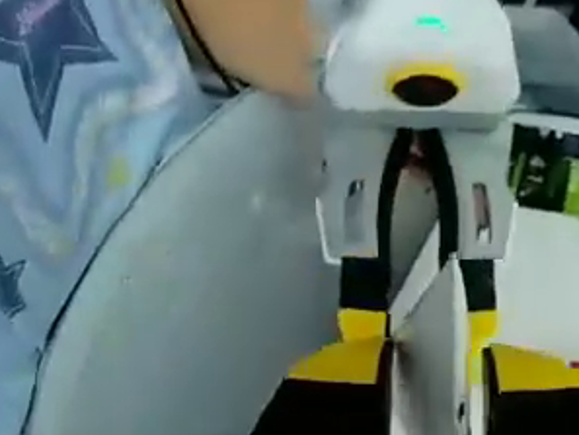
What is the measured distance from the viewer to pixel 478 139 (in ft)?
0.538

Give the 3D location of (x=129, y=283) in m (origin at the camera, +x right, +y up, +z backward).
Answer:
(-0.105, -0.044, -0.250)

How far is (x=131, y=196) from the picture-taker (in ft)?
0.819

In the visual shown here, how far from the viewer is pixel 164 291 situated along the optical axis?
0.267 meters

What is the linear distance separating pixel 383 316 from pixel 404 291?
165 millimetres

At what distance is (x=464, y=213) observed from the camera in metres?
0.163

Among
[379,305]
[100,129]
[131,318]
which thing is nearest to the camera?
[379,305]

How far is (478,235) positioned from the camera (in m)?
0.160

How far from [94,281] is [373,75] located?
204mm

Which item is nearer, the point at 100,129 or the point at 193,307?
the point at 100,129

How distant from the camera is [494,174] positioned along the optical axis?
161mm

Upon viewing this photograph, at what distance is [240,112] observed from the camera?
11.18 inches

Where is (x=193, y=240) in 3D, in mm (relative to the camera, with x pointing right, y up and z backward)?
(-67, -17, -280)

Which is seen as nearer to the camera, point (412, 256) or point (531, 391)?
point (531, 391)

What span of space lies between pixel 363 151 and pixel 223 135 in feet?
0.438

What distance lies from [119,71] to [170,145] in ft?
0.202

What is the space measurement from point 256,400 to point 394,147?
22.9cm

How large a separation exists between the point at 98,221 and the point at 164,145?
0.070 m

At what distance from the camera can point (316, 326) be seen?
1.086 ft

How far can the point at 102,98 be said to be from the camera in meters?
0.221

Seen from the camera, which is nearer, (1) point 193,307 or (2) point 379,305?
(2) point 379,305

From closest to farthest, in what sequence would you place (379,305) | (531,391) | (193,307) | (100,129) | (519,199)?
(531,391) → (379,305) → (100,129) → (193,307) → (519,199)

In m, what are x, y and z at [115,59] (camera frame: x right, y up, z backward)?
(-0.114, 0.087, -0.226)
